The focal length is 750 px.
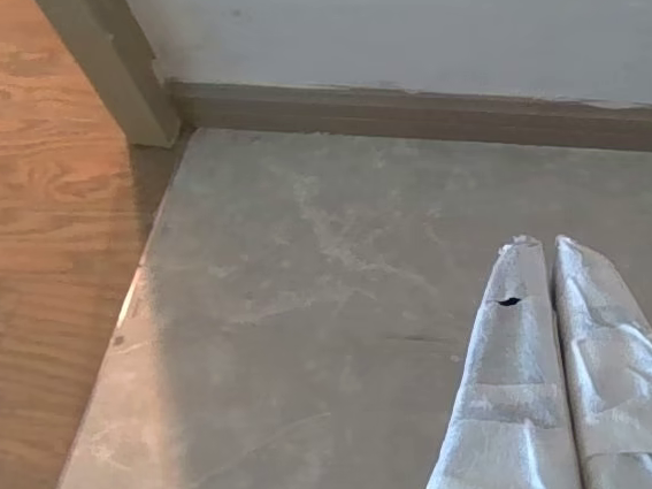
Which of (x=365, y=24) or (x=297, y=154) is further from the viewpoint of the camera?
(x=297, y=154)

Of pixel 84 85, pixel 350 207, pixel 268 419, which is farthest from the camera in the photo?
pixel 84 85

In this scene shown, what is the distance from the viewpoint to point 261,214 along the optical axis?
0.947 meters

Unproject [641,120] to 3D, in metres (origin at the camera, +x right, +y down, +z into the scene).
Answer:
(0.373, -0.150, 0.853)

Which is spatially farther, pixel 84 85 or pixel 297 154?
pixel 84 85

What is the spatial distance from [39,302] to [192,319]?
0.188 meters

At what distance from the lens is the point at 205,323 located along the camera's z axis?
87.8cm

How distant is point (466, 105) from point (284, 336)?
349mm

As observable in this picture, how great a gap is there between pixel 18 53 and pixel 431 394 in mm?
809

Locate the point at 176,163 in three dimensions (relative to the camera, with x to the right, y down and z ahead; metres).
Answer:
(-0.182, -0.099, 1.021)

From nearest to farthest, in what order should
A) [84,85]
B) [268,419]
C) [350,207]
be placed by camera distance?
[268,419]
[350,207]
[84,85]

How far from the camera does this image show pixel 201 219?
96.2cm

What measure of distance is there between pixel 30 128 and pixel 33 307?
28.6 centimetres

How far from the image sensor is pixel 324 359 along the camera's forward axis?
81.9 centimetres

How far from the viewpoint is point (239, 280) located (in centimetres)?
90.0

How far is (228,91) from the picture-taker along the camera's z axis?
0.987 meters

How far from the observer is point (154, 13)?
91.2 cm

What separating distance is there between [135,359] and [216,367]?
0.094 meters

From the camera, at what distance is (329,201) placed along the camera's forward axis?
0.935 m

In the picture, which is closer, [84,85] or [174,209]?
[174,209]

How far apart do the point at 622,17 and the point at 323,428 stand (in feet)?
1.732

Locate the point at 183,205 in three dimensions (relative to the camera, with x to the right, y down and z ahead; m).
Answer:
(-0.167, -0.045, 0.979)

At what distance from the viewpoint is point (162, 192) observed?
0.999 meters
